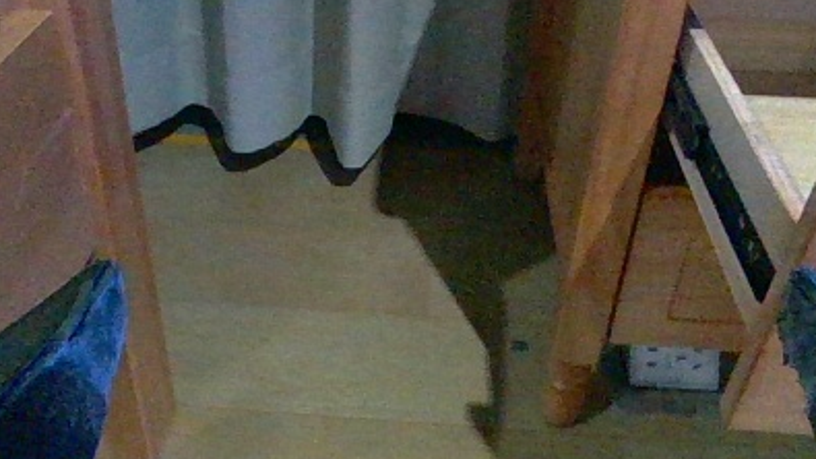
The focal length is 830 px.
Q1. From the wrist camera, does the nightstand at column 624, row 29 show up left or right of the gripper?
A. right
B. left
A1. A

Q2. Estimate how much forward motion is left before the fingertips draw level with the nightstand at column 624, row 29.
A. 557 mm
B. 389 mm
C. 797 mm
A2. B

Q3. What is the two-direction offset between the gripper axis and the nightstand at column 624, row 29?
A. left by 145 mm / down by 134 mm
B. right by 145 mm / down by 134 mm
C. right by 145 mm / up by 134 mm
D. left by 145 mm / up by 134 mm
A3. B

